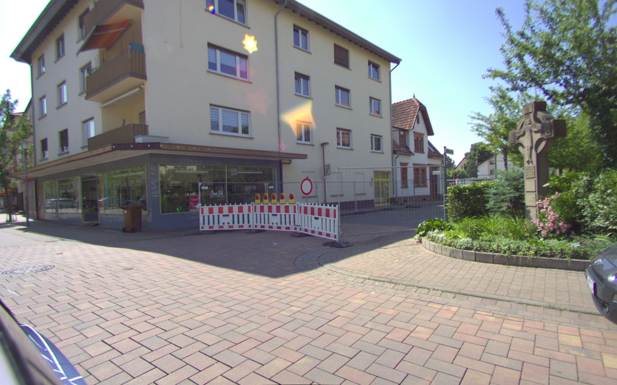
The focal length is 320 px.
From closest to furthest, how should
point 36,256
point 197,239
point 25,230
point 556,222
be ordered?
point 556,222 → point 36,256 → point 197,239 → point 25,230

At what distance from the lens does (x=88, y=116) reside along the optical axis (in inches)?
669

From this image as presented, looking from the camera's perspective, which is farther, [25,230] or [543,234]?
[25,230]

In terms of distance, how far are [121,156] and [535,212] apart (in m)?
14.7

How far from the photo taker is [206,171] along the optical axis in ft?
54.1

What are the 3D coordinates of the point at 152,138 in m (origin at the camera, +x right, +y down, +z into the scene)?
(-5.82, -1.99, 12.36)

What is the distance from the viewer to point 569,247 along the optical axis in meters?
5.38

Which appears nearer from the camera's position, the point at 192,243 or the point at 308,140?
the point at 192,243

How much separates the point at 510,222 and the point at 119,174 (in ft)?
58.5

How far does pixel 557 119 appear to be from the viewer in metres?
6.30

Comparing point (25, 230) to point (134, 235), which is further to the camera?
point (25, 230)

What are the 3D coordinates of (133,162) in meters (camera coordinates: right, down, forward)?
(-7.35, -1.22, 13.88)

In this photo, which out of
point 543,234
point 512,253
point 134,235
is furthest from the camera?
point 134,235

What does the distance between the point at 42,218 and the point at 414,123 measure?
3029cm

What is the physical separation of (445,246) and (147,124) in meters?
14.7

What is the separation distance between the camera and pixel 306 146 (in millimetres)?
19588

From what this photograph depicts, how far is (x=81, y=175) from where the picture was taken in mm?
17800

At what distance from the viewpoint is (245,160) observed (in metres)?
16.3

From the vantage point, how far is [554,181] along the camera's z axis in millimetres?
6663

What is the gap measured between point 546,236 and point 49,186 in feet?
90.8

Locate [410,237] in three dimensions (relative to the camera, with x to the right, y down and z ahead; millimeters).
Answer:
(3132, 1318, 9439)

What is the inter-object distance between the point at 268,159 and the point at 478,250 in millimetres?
12831

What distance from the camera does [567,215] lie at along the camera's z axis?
6.11 metres
